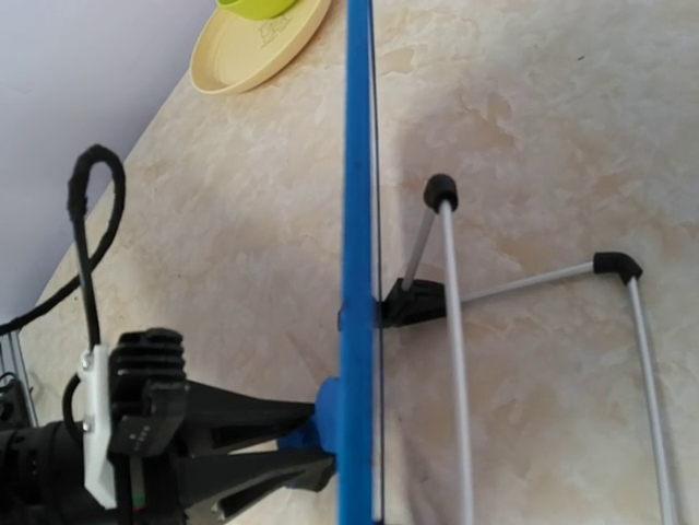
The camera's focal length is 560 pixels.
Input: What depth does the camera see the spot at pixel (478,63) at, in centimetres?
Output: Around 37.1 centimetres.
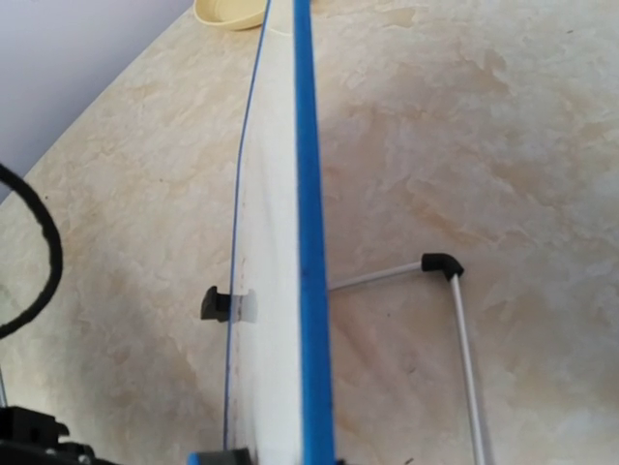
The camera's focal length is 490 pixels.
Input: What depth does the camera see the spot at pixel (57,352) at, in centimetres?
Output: Around 41.3 centimetres.
